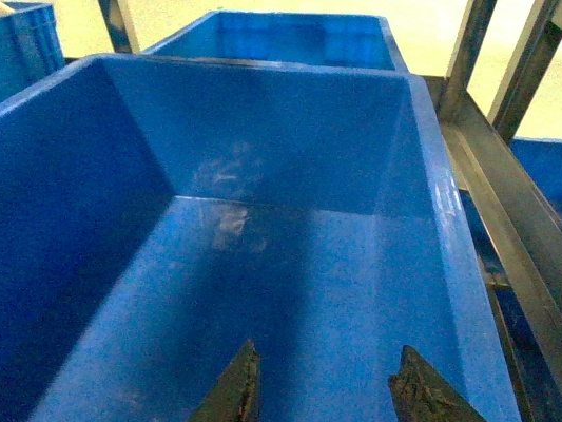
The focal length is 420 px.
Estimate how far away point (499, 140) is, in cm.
62.3
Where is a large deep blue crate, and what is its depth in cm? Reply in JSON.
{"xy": [309, 39], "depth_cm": 78.8}
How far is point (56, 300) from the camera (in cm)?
41.0
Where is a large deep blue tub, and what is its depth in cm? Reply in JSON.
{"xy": [150, 213], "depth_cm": 52.0}
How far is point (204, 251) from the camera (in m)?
0.47
